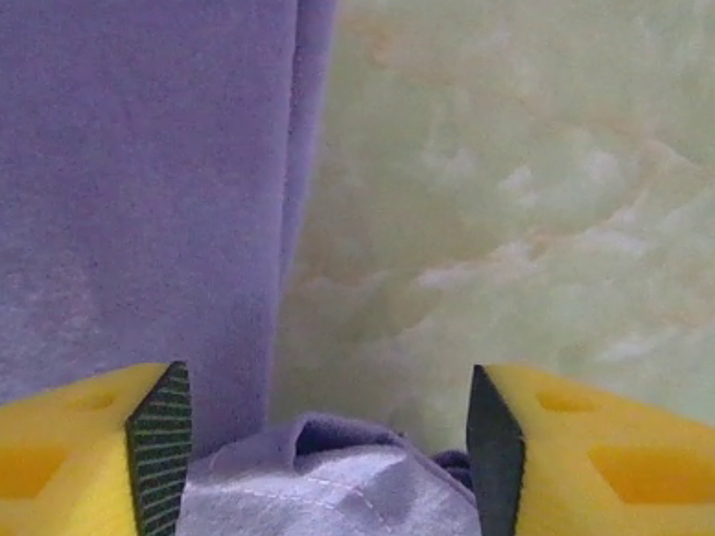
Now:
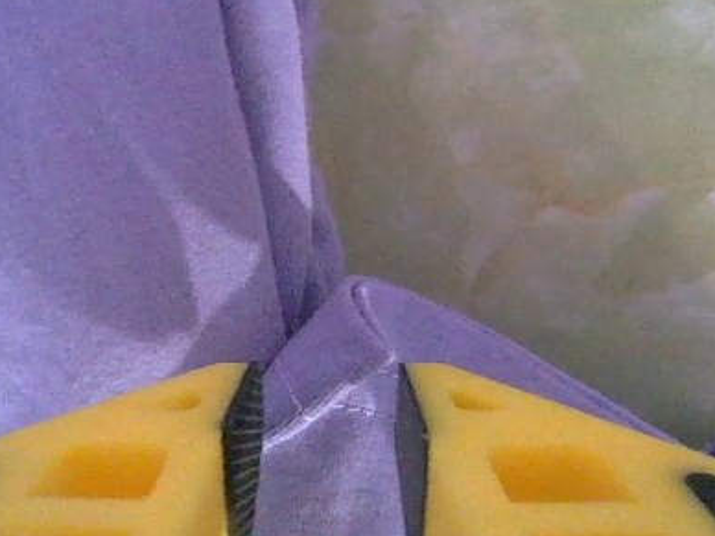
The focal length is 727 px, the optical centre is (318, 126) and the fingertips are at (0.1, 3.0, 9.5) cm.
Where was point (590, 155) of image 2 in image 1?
[352, 242]
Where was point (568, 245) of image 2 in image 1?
[324, 305]
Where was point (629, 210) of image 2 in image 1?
[368, 283]
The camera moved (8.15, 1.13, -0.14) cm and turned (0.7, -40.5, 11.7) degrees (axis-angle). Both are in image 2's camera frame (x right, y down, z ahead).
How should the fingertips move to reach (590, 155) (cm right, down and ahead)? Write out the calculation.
Match in image 1: (352, 242)
Lens distortion: small
Corrected for the turn = (352, 242) rotated by (-0.7, 40.5, -11.7) degrees = (1036, 217)
Parallax in x = 1036 - 590 = 446 px
Pixels from centre = 1036 - 318 = 718 px
Depth = (focal length × move right - pixels from centre × move ahead) / parallax = (727 × 8.15 - 718 × (-0.14)) / 446 = (5925.05 - (-100.52)) / 446 = 6025.57 / 446 = 13.5 cm
Right of the camera = (x - centre x) × depth / focal length = (590 - 318) × 13.5 / 727 = 5.1 cm
Down from the camera = (y - centre y) × depth / focal length = (155 - 126) × 13.5 / 727 = 0.5 cm
From the fingertips = (right, down, depth) - fingertips = (5.1, 0.5, 13.5) - (0.1, 3.0, 9.5) = (5.0, -2.5, 4.0) cm
If I closed now, would that point be between the fingertips? no
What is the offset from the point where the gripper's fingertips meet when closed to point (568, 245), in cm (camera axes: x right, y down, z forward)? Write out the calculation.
Match in image 1: (324, 305)
Lens distortion: small
Corrected for the turn = (324, 305) rotated by (-0.7, 40.5, -11.7) degrees = (1006, 306)
Parallax in x = 1006 - 568 = 438 px
Pixels from centre = 1006 - 318 = 688 px
Depth = (focal length × move right - pixels from centre × move ahead) / parallax = (727 × 8.15 - 688 × (-0.14)) / 438 = (5925.05 - (-96.32)) / 438 = 6021.37 / 438 = 13.7 cm
Right of the camera = (x - centre x) × depth / focal length = (568 - 318) × 13.7 / 727 = 4.7 cm
Down from the camera = (y - centre y) × depth / focal length = (245 - 126) × 13.7 / 727 = 2.2 cm
From the fingertips = (right, down, depth) - fingertips = (4.7, 2.2, 13.7) - (0.1, 3.0, 9.5) = (4.6, -0.8, 4.2) cm
If I closed now, would that point be between the fingertips? no
